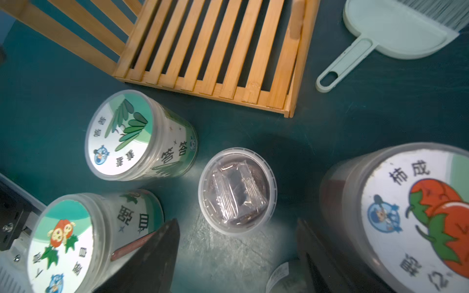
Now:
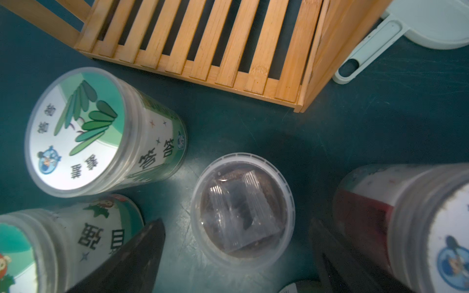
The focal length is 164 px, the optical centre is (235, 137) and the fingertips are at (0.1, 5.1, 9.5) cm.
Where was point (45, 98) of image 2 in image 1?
[99, 112]
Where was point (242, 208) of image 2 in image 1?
[237, 189]
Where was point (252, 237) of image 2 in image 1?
[245, 211]
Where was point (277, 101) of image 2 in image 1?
[268, 108]
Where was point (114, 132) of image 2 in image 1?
[145, 134]
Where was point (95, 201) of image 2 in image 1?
[127, 192]
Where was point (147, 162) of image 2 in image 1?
[167, 157]
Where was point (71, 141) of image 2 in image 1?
[116, 141]
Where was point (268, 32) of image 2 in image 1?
[260, 54]
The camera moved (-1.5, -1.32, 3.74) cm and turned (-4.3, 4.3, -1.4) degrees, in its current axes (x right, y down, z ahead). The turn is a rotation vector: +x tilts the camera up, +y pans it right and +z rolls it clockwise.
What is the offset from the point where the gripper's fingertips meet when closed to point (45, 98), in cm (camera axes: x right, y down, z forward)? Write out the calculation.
Same point in image 1: (99, 112)
Lens distortion: small
With the camera's turn undone = (99, 112) rotated by (4.3, -4.3, 1.4) degrees = (75, 93)
Shift in x = 75 - 45 = 30 px
Pixels from centre = 75 - 235 = -160 px
Depth = (focal length * move right - pixels from centre * move ahead) / shift = (164 * (-1.5) - (-160) * 3.74) / 30 = (-246 - (-598.4)) / 30 = 352.4 / 30 = 11.7 cm
Right of the camera ~ -13.5 cm
Down from the camera ~ -2.6 cm
Offset = (right, down, depth) - fingertips = (-13.5, -2.6, 11.7) - (0.1, 5.1, 9.5) = (-13.6, -7.7, 2.2) cm
Between the fingers? no
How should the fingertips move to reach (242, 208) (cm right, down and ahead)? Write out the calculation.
Same point in image 1: (237, 189)
Lens distortion: small
With the camera's turn undone = (237, 189) rotated by (4.3, -4.3, 1.4) degrees = (224, 176)
Shift in y = 176 - 208 = -32 px
Pixels from centre = 176 - 137 = 39 px
Depth = (focal length * move down - pixels from centre * move ahead) / shift = (164 * (-1.32) - 39 * 3.74) / (-32) = (-216.48 - 145.86) / (-32) = -362.34 / (-32) = 11.3 cm
Right of the camera ~ 0.5 cm
Down from the camera ~ 4.6 cm
Offset = (right, down, depth) - fingertips = (0.5, 4.6, 11.3) - (0.1, 5.1, 9.5) = (0.4, -0.5, 1.8) cm
Between the fingers? no
